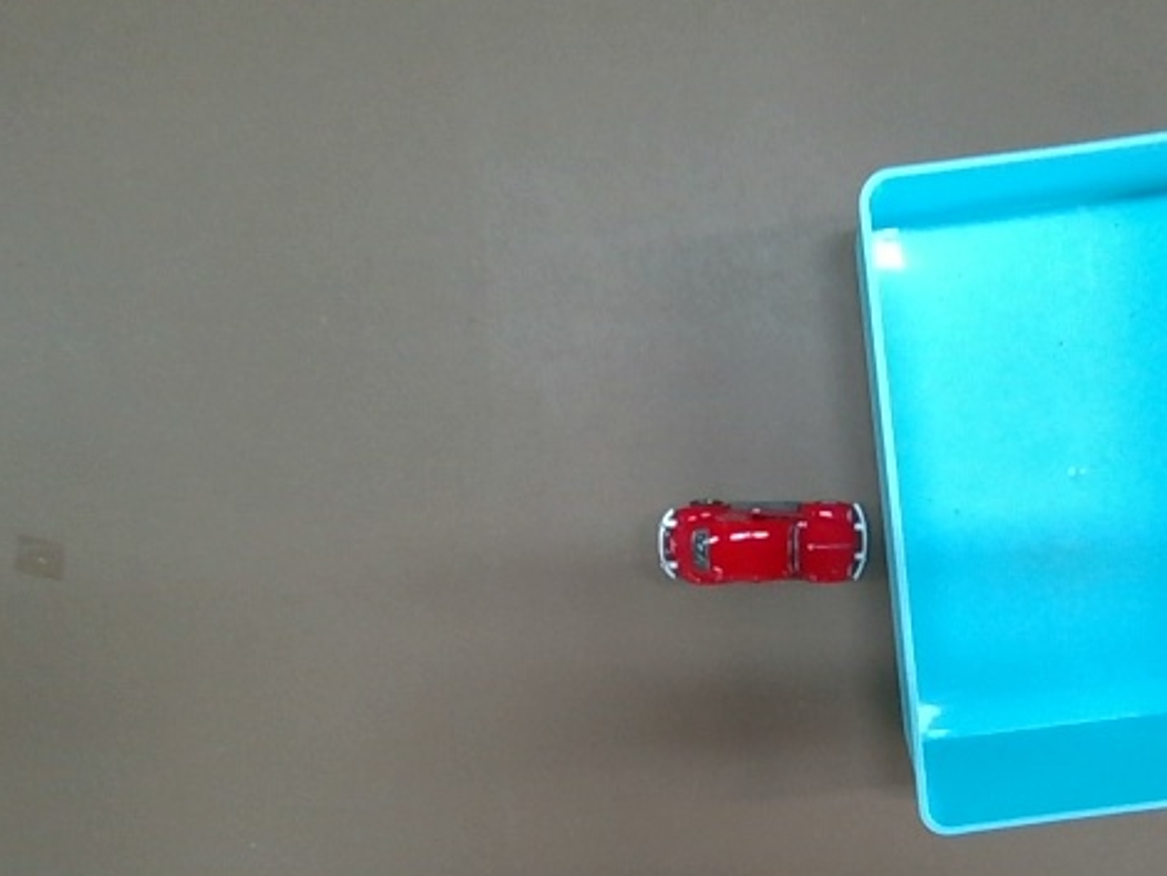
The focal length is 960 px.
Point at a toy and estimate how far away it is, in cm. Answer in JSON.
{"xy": [716, 542], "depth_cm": 51.9}
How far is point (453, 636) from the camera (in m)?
0.572
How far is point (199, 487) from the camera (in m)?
0.559
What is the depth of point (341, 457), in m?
0.554
